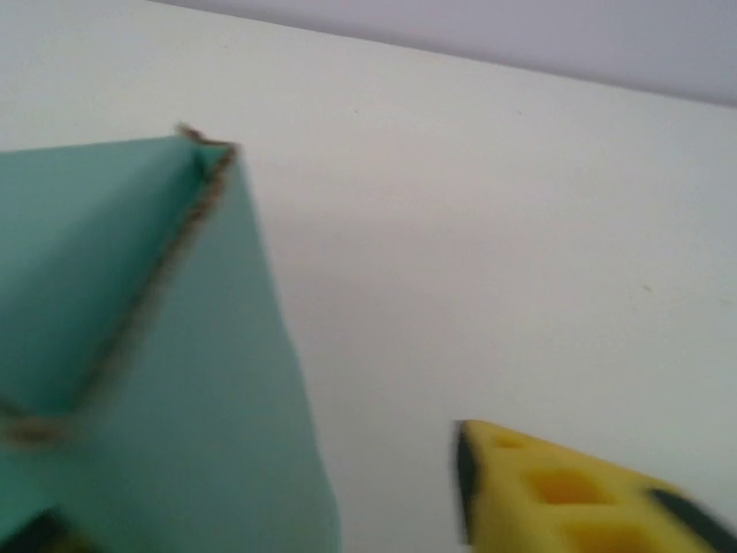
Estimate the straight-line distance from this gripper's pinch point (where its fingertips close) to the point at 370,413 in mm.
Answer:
128

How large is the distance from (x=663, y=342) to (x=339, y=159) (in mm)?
237

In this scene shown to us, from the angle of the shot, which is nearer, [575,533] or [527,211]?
[575,533]

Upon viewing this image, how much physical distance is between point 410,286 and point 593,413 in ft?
0.386

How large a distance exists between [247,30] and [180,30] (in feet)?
0.185

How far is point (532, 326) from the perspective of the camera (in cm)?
25.8

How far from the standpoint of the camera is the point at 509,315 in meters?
0.260

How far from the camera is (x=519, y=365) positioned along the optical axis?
243 millimetres

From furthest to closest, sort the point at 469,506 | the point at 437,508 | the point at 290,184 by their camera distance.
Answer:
the point at 290,184
the point at 437,508
the point at 469,506

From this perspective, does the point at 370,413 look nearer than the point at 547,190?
Yes

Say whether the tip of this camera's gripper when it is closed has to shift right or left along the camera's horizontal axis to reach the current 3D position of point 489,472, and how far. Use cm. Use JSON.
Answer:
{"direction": "right", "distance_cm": 1.8}

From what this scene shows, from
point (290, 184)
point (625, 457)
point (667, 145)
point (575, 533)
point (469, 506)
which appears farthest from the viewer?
point (667, 145)

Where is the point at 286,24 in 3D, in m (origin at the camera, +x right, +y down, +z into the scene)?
(-0.080, -0.235, 0.418)

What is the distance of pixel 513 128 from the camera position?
0.364 meters

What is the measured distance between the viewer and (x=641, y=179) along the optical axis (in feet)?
1.143

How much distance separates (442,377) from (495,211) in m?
0.131

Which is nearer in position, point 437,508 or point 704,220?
point 437,508

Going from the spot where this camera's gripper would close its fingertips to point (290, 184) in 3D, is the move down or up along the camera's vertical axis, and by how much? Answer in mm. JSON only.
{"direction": "up", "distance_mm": 96}

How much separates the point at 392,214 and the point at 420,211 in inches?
0.80

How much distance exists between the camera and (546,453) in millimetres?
76

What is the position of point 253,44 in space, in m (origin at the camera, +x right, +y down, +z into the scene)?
(-0.102, -0.201, 0.387)

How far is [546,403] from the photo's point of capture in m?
0.232

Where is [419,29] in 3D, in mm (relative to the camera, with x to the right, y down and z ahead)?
(44, -225, 408)

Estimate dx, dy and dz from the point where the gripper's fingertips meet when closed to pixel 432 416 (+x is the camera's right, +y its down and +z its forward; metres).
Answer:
(0.029, 0.033, 0.127)

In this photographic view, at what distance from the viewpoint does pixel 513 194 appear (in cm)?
32.0

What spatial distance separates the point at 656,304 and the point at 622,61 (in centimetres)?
25.6

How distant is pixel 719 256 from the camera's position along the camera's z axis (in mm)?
310
